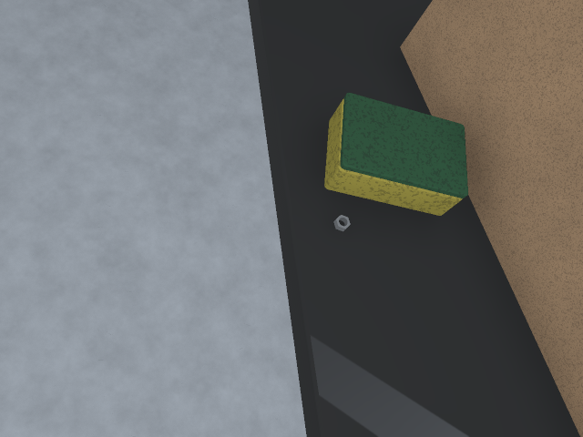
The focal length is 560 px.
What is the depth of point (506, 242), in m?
0.418
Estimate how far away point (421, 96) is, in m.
0.475
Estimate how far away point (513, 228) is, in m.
0.409
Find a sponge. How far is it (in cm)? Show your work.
Location: (395, 156)
Endpoints: (328, 138), (467, 171)
Apparent span = sqrt((467 - 328)**2 + (171 - 138)**2) = 143 px
True span ~ 10.3 cm
Depth = focal length * true span / apparent span = 560 * 10.3 / 143 = 40.3 cm
